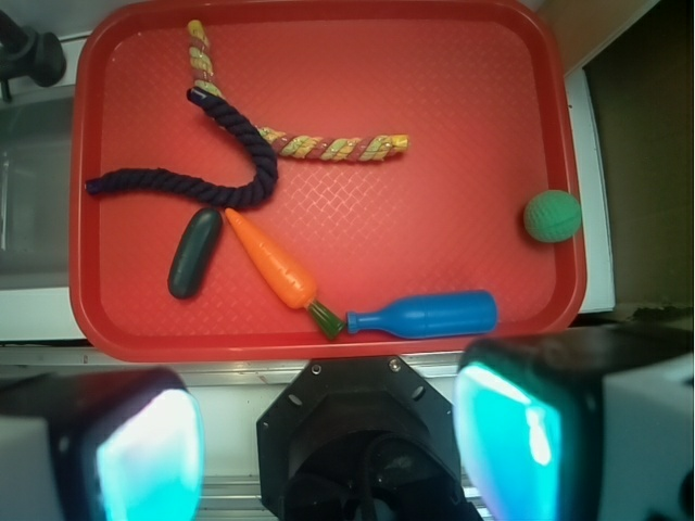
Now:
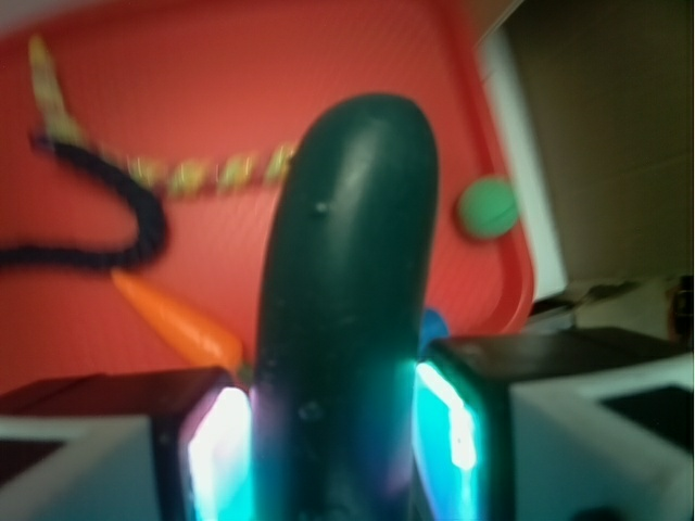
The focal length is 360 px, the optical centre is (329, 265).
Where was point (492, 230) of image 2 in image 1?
[553, 235]
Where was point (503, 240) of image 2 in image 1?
[561, 246]
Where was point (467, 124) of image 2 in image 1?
[544, 142]
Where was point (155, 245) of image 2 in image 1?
[266, 192]
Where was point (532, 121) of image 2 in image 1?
[604, 151]
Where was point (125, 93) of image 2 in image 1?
[263, 69]
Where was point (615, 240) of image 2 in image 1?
[664, 268]
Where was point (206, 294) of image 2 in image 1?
[296, 241]
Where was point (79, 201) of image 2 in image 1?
[211, 146]
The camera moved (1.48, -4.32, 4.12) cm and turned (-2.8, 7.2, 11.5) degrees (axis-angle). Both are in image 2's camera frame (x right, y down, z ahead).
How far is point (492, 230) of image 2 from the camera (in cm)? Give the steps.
In image 1: (553, 235)
Lens distortion: small
Corrected for the turn = (553, 235) rotated by (2.8, -7.2, -11.5) degrees = (485, 182)
Disparity in y = 182 - 230 = -48 px
Pixels from centre = 182 - 265 = -83 px
Depth = (focal length × move down - pixels from centre × move ahead) / disparity = (360 × (-4.32) - (-83) × 4.12) / (-48) = (-1555.2 - (-341.96)) / (-48) = -1213.24 / (-48) = 25.3 cm
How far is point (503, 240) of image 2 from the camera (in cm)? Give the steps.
In image 1: (561, 246)
Lens distortion: too large to triangulate
Estimated depth ≈ 26.7 cm
